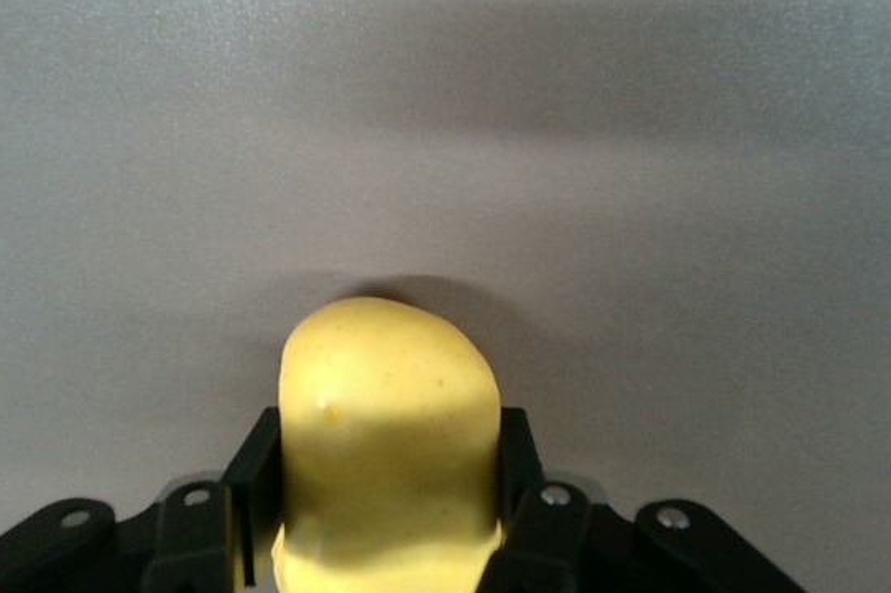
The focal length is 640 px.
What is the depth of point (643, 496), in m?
0.17
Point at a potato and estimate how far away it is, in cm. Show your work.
Location: (385, 445)
Endpoints: (281, 456), (497, 456)
Size in the image = 497 - 281 = 216 px
Actual size ≈ 4.7 cm
Depth = focal length · actual size / size in the image = 640 · 4.7 / 216 = 13.9 cm
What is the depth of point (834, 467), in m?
0.16
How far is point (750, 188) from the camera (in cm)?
14.2
